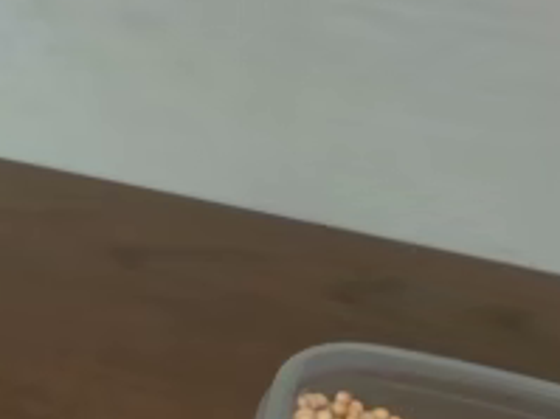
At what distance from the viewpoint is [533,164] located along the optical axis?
58.7 centimetres

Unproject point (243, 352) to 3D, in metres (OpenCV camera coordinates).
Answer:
(-0.019, 0.072, 0.458)

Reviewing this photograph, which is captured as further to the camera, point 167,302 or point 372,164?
point 372,164

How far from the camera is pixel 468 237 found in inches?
24.03

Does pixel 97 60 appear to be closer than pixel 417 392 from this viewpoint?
No

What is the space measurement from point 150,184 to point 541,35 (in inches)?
10.07

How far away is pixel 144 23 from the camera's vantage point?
58.3 cm

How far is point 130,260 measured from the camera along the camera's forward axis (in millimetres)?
527

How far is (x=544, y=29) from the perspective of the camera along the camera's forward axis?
1.829ft

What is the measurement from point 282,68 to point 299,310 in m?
0.161

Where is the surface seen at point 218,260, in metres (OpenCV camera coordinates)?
(-0.038, 0.031, 0.545)

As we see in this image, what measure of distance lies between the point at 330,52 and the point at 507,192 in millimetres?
140

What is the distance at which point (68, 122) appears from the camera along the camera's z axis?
2.018ft

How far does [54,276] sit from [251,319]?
0.111m

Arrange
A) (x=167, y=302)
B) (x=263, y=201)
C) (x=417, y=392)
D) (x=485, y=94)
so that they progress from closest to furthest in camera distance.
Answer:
(x=417, y=392), (x=167, y=302), (x=485, y=94), (x=263, y=201)

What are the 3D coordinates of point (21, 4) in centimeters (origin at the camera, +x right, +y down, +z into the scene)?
(-16.7, -13.2, 58.7)

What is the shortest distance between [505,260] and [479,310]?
7.7cm

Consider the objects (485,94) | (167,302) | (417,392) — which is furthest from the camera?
(485,94)

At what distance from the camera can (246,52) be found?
0.583m

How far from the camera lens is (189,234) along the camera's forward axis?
571 millimetres

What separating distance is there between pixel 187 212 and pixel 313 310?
5.22 inches

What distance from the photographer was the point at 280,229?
601mm

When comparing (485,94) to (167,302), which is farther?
(485,94)
